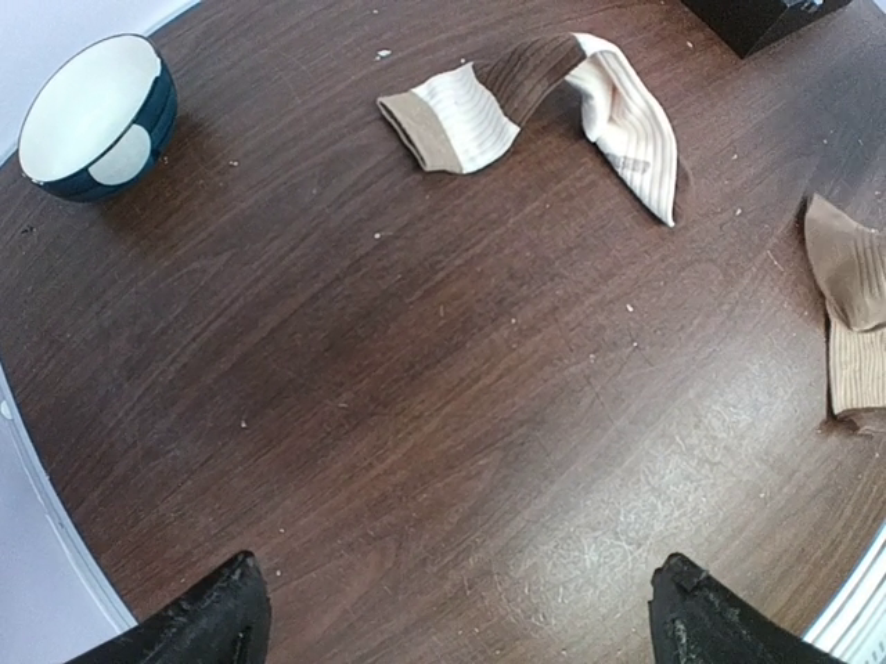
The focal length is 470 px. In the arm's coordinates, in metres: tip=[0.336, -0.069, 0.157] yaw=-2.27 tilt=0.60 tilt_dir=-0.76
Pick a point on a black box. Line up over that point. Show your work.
Black box: pixel (749, 26)
Going straight down, the gripper lands at: (447, 493)
Error right in the image: about 0.247 m
Error up in the image: about 0.348 m
Image right, in the arm's axes = (cos(yaw), sin(yaw)) = (cos(-2.27), sin(-2.27)) = (-0.644, -0.765)
Image up, in the arm's axes = (-sin(yaw), cos(yaw)) = (0.765, -0.644)
Move = error right * image right + error up * image up = 0.247 * (-0.644, -0.765) + 0.348 * (0.765, -0.644) = (0.107, -0.413) m
Goal = tip + move = (0.336, -0.069) + (0.107, -0.413) = (0.443, -0.482) m
Length of the move = sqrt(0.107^2 + (-0.413)^2) = 0.427 m
Lined up already (within 0.02 m)? 0.427 >= 0.02, so no
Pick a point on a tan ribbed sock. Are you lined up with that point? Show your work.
Tan ribbed sock: pixel (847, 252)
Going straight down, the gripper lands at: (447, 493)
Error right in the image: about 0.298 m
Error up in the image: about 0.152 m
Image right, in the arm's axes = (cos(yaw), sin(yaw)) = (cos(-2.27), sin(-2.27)) = (-0.644, -0.765)
Image up, in the arm's axes = (-sin(yaw), cos(yaw)) = (0.765, -0.644)
Move = error right * image right + error up * image up = 0.298 * (-0.644, -0.765) + 0.152 * (0.765, -0.644) = (-0.076, -0.326) m
Goal = tip + move = (0.336, -0.069) + (-0.076, -0.326) = (0.260, -0.395) m
Length of the move = sqrt((-0.076)^2 + (-0.326)^2) = 0.335 m
Lined up (within 0.02 m)? 0.335 >= 0.02, so no
